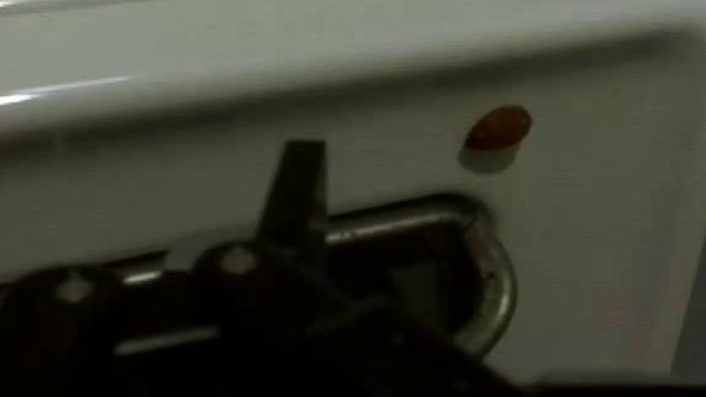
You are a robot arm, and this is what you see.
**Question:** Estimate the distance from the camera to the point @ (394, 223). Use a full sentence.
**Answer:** Seen from the camera, the point @ (394, 223) lies at a depth of 23.3 cm.

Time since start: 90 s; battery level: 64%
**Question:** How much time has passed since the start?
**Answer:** 90 s

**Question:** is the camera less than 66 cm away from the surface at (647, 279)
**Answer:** Yes

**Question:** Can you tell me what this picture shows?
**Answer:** A dim, blurry close-up shows dark gripper parts in front of a pale surface, with a rounded metal loop and a small reddish-orange oval object.

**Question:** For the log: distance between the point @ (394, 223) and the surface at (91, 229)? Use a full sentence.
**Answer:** Between the point @ (394, 223) and the surface at (91, 229), the distance is 7.4 cm.

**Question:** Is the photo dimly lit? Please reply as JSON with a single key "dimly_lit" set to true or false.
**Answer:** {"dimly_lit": true}

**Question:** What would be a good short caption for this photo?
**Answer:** Dark gripper near a pale surface

